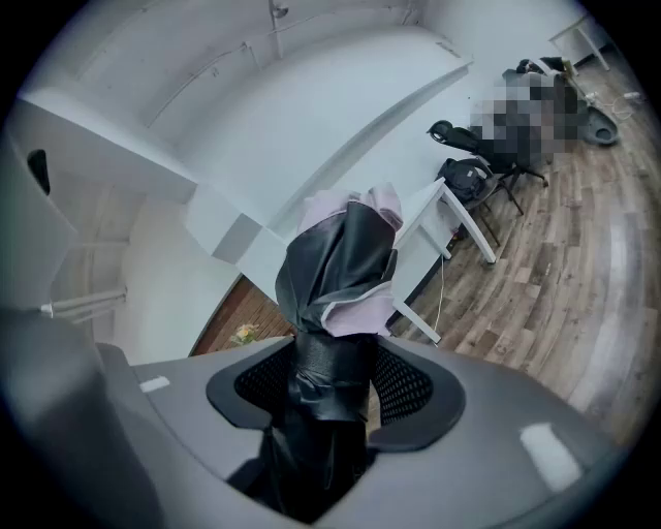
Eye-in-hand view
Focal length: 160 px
Can you tell how far the spot at pixel 271,331 is from the camera? Give it in cm. Roughly is fine. Don't use digits.
one hundred forty centimetres
Out of the umbrella at pixel 340,278 and the spot at pixel 386,165, which is closer in?
the umbrella at pixel 340,278
Distance from camera: which is greater, the spot at pixel 261,372 or the spot at pixel 463,235?
the spot at pixel 463,235
